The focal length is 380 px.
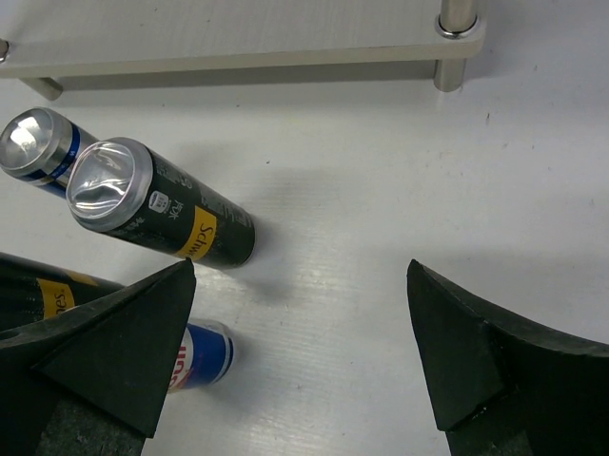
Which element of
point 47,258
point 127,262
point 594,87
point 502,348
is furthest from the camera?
point 47,258

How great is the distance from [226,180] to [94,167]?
0.16 meters

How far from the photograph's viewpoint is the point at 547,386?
0.193 ft

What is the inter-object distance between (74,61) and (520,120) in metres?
0.41

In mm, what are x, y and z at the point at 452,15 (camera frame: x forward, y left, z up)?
(257, -97, 146)

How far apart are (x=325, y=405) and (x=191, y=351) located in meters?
0.11

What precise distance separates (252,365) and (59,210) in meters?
0.28

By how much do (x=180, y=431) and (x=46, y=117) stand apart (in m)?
0.25

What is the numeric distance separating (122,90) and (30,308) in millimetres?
286

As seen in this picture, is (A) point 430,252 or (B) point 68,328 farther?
(A) point 430,252

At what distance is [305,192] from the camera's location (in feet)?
1.09

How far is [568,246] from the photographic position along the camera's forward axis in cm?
26.6

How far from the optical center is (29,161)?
0.780 ft

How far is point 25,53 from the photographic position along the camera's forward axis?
38.5 cm

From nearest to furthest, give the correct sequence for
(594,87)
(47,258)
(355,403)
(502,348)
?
1. (502,348)
2. (355,403)
3. (594,87)
4. (47,258)

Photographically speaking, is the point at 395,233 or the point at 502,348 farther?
the point at 395,233

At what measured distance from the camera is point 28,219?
403 mm

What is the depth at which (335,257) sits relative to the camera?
306 millimetres

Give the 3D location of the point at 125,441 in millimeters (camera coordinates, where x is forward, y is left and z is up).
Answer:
(98, 49, -57)

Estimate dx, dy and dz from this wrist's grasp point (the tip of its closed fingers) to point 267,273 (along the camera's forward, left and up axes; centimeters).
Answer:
(16.7, 3.2, -2.1)

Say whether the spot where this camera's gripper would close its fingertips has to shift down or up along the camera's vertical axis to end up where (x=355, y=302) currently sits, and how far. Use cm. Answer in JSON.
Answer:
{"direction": "down", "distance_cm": 4.1}

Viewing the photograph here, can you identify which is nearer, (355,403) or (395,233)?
(355,403)

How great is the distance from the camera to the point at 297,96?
1.199ft

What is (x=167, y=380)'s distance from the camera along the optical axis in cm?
12.5

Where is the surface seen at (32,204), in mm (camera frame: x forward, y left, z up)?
(409, 308, 24)

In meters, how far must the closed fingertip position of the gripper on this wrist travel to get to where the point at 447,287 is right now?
0.06

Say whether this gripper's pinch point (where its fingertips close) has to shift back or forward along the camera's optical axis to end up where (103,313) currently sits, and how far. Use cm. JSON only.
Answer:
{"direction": "back", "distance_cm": 5.8}
